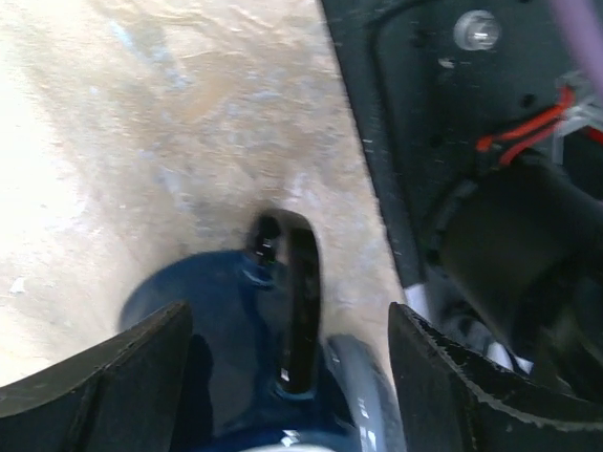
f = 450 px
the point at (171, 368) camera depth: 12.2cm
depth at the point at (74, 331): 18.9cm
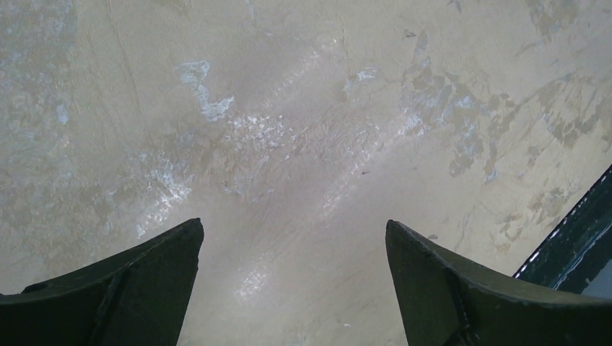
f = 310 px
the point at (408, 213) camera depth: 36.4cm
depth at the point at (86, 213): 27.2cm
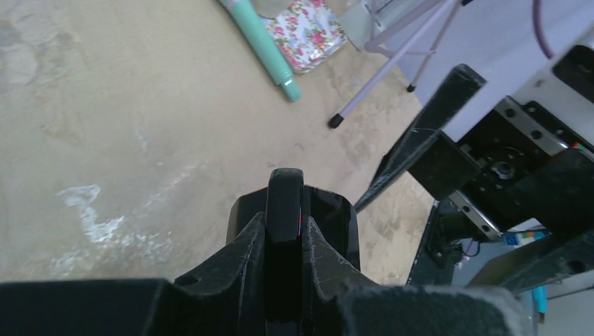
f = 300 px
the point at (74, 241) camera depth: 27.1cm
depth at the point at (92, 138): 30.2cm
